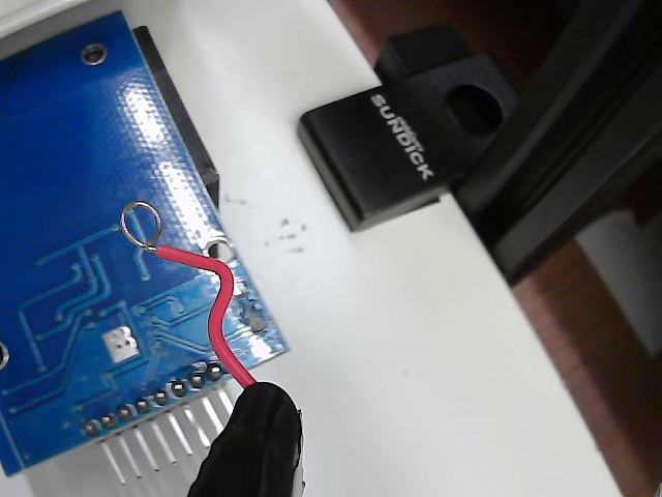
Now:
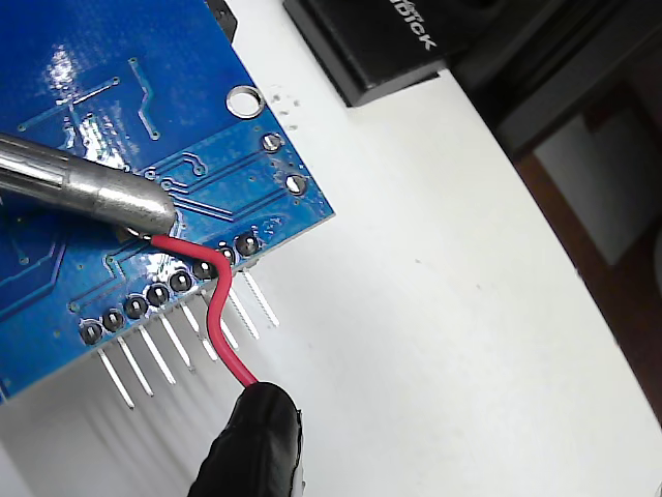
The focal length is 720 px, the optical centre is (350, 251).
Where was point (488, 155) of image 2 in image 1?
[483, 275]
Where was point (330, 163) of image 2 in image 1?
[333, 283]
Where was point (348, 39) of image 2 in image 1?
[349, 171]
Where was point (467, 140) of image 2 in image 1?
[463, 261]
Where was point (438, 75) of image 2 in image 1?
[439, 200]
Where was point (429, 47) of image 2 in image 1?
[426, 176]
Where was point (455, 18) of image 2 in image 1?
[455, 145]
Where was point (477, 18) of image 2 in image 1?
[476, 144]
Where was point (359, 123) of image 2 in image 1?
[360, 246]
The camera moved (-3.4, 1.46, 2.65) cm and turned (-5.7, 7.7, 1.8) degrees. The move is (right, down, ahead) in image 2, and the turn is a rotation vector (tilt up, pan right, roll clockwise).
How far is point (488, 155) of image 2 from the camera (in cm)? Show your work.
In image 1: (483, 275)
Lens distortion: small
Corrected for the turn = (483, 275) rotated by (5.7, -7.7, -1.8) degrees = (384, 201)
Disparity in x = 384 - 488 = -104 px
Pixels from centre = 384 - 350 = 34 px
Depth = (focal length × move right - pixels from centre × move ahead) / disparity = (720 × (-3.4) - 34 × 2.65) / (-104) = (-2448 - 90.1) / (-104) = -2538.1 / (-104) = 24.4 cm
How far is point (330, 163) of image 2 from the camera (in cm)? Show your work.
In image 1: (333, 283)
Lens distortion: small
Corrected for the turn = (333, 283) rotated by (5.7, -7.7, -1.8) degrees = (235, 213)
Disparity in x = 235 - 330 = -95 px
Pixels from centre = 235 - 350 = -115 px
Depth = (focal length × move right - pixels from centre × move ahead) / disparity = (720 × (-3.4) - (-115) × 2.65) / (-95) = (-2448 - (-304.75)) / (-95) = -2143.25 / (-95) = 22.6 cm
